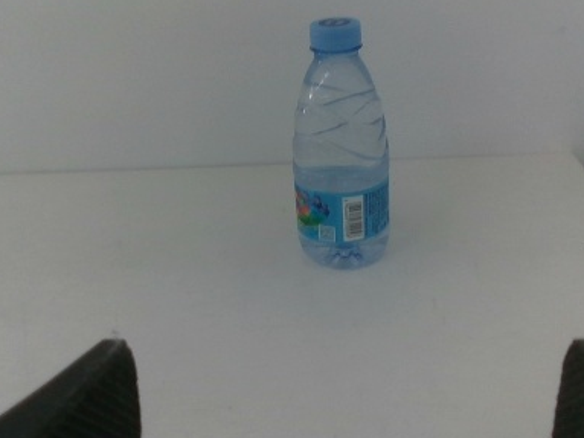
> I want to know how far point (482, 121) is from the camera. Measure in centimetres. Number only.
61.5
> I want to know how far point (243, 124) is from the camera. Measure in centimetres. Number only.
63.4
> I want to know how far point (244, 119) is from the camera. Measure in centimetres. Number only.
63.2
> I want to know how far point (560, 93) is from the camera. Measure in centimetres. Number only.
59.7
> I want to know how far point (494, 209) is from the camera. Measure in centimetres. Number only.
54.4
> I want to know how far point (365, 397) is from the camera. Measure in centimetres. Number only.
36.7
